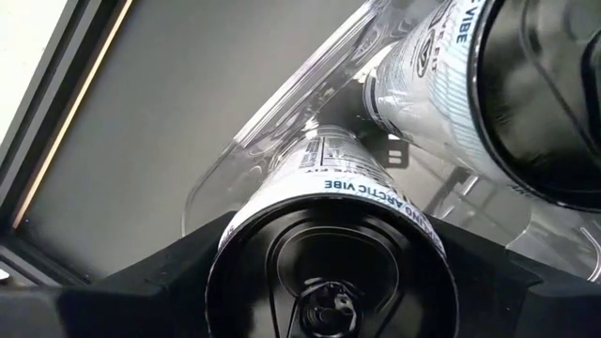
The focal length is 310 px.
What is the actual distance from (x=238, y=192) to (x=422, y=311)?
0.184 m

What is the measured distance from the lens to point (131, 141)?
0.779 ft

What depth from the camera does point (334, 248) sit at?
6.8 cm

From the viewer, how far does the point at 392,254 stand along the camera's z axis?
0.220 ft

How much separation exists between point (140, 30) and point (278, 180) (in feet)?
0.674

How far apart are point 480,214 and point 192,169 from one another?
218 millimetres

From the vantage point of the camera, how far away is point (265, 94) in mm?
218

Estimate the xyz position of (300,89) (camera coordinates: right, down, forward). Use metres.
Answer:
(-0.001, -0.058, 0.214)

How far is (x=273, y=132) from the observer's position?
8.77 inches

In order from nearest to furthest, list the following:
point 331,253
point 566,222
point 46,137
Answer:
point 331,253, point 566,222, point 46,137

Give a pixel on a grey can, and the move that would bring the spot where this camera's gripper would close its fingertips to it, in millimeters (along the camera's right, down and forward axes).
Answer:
(328, 272), offset (-4, 4, -41)

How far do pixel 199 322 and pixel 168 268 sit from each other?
16mm

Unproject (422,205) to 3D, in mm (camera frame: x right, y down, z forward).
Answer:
(87, 24, 222)

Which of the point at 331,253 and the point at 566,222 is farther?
the point at 566,222

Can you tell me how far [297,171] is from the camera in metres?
0.085

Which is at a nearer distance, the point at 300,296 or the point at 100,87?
the point at 300,296

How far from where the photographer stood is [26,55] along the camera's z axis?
0.720ft

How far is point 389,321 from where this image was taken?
70 millimetres
